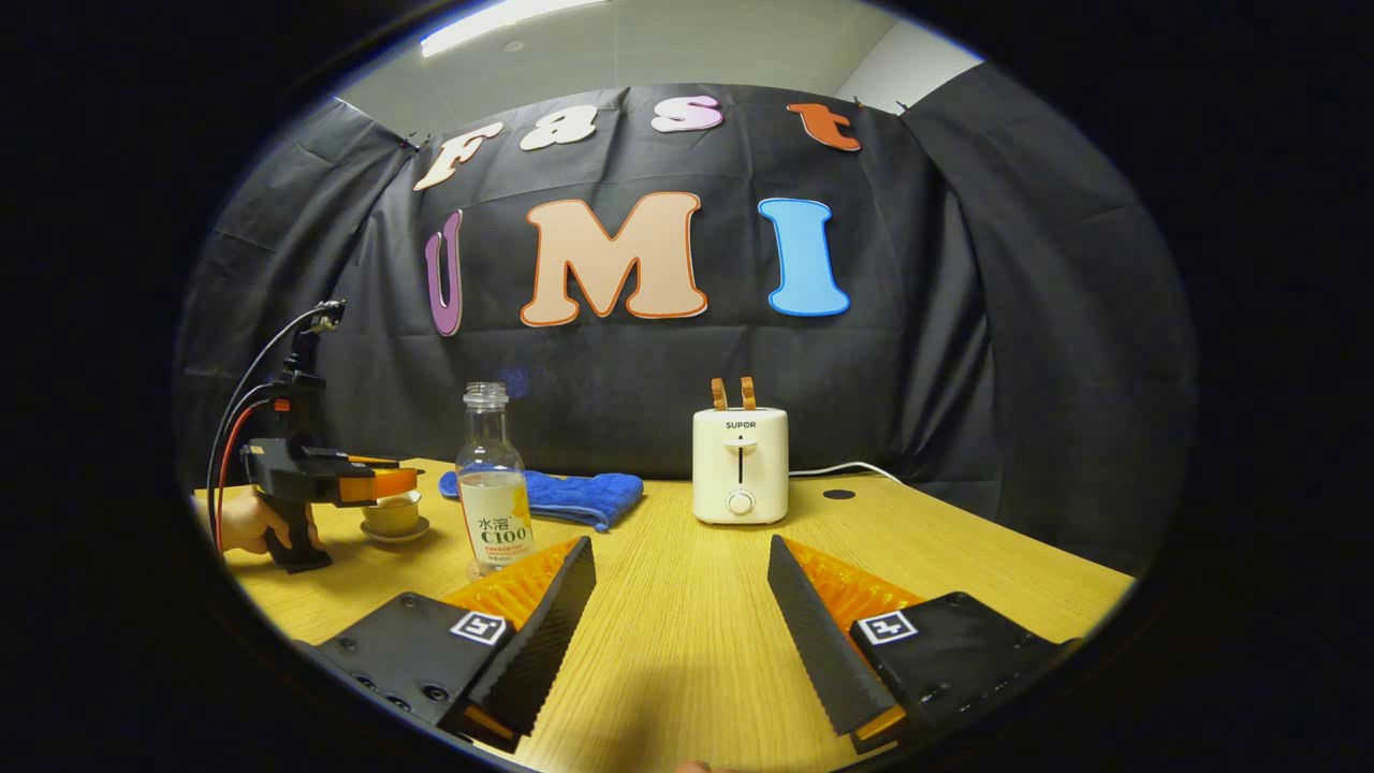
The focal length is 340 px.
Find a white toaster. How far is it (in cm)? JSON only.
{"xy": [736, 436], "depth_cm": 41.2}
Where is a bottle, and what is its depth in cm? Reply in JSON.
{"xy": [488, 468], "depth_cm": 23.8}
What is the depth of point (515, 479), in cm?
25.2
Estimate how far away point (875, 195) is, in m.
0.61
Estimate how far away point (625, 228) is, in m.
0.61
